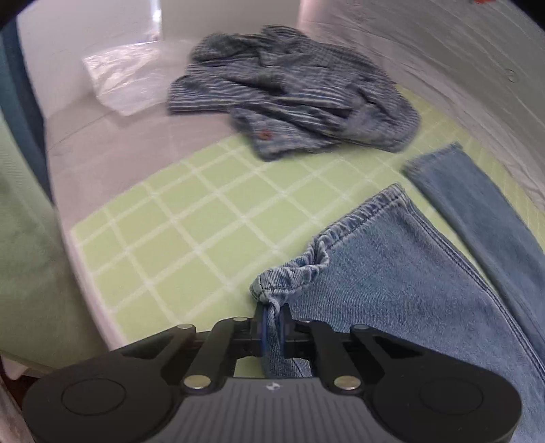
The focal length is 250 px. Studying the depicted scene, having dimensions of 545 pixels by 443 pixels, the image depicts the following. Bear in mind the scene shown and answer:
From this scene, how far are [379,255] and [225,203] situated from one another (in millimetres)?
141

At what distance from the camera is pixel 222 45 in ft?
1.121

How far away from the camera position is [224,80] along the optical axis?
1.021 feet

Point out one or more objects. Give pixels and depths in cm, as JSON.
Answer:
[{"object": "counter", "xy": [112, 147], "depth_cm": 25.2}, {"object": "mat", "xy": [191, 232], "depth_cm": 20.0}, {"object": "plastic bag", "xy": [123, 78], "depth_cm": 30.0}, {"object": "crumpled shirt", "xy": [293, 92], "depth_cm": 27.2}]

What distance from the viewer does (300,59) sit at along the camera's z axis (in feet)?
1.255

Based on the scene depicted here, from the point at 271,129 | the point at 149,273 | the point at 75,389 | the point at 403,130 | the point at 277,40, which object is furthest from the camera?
the point at 277,40

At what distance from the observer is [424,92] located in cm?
44.0

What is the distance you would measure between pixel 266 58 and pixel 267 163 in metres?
0.243

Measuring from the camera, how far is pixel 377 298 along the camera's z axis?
182mm

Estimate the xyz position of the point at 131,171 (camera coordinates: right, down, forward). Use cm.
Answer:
(-14.6, -8.2, 23.1)

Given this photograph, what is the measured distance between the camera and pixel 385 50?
438 millimetres

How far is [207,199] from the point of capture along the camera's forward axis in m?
0.219

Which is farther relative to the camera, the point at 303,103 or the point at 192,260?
the point at 303,103

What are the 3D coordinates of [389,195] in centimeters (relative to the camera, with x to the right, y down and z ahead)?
(11.8, -5.5, 23.3)

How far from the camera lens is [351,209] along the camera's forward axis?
23.2 cm

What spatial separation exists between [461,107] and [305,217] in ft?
1.751

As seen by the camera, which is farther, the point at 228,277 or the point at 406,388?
the point at 228,277

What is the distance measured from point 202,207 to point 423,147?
0.339 m
